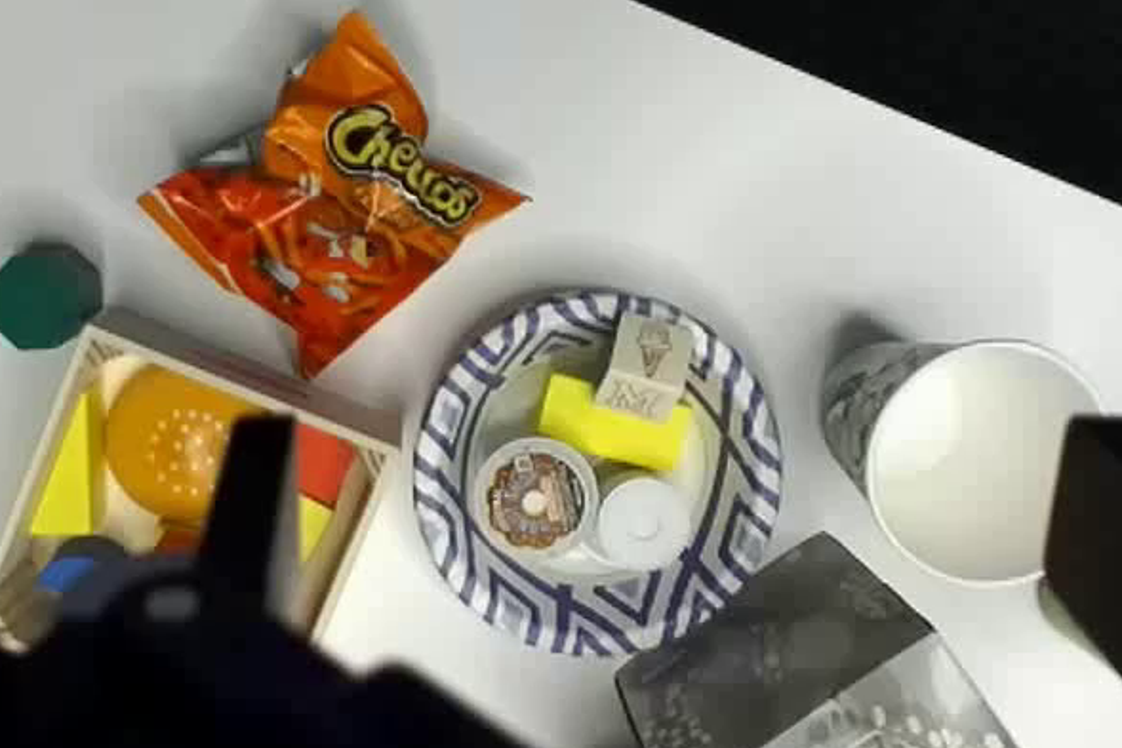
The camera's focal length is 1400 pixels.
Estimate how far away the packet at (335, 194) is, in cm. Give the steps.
Actual size ≈ 10.9 cm
Edges: (227, 290), (426, 115)
Size in the image = √((426 - 227)² + (290 - 115)²) = 265 px
Depth = focal length · actual size / size in the image = 1400 · 10.9 / 265 = 57.6 cm
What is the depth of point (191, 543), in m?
0.591
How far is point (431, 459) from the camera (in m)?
0.588
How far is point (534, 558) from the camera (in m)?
0.571
